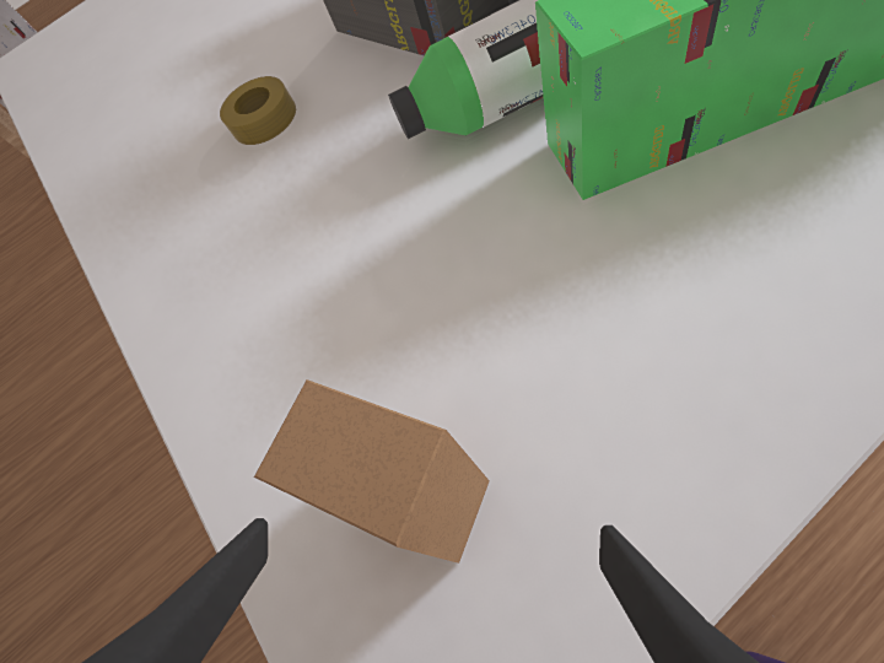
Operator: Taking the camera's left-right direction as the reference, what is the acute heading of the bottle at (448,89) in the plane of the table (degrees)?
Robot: 21
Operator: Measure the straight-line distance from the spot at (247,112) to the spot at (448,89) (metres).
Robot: 0.210
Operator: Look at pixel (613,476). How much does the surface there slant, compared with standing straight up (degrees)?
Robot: 90
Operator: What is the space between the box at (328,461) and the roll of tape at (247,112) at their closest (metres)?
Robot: 0.281
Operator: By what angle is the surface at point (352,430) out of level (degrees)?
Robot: 0
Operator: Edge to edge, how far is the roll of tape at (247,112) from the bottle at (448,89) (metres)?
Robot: 0.112
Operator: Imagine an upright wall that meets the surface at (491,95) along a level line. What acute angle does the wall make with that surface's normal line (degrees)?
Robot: 80
